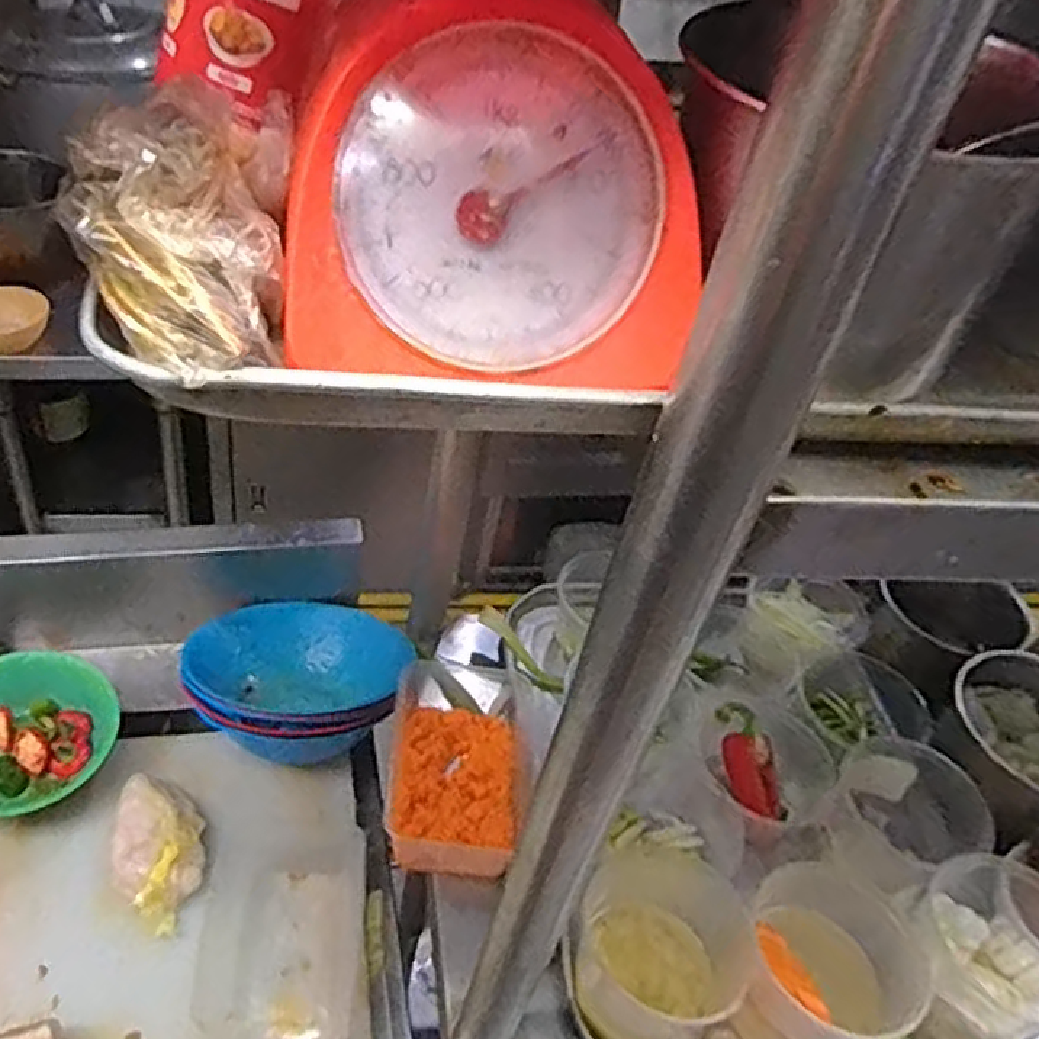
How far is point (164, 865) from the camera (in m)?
0.76
